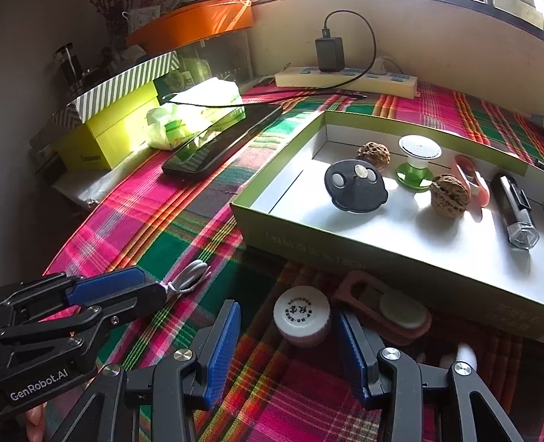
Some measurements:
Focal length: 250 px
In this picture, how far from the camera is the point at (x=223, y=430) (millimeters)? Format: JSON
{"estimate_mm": 88}
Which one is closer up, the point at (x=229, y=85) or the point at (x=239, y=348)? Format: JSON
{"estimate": "point at (x=239, y=348)"}
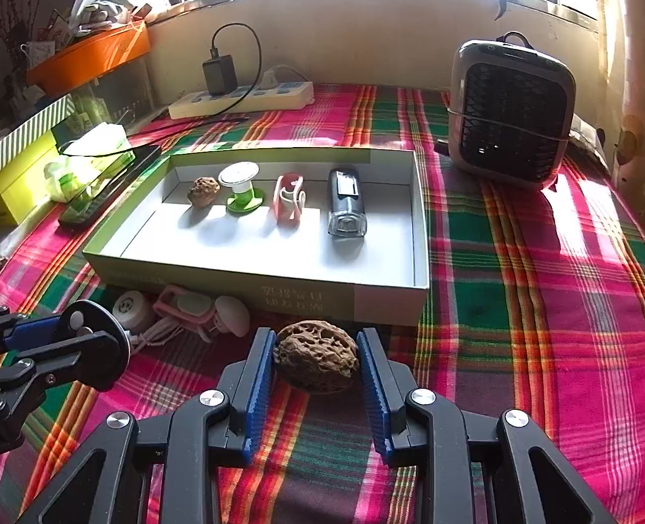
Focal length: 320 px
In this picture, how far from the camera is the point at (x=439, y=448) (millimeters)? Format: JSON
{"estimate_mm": 60}
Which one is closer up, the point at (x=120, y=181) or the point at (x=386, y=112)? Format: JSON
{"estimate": "point at (x=120, y=181)"}
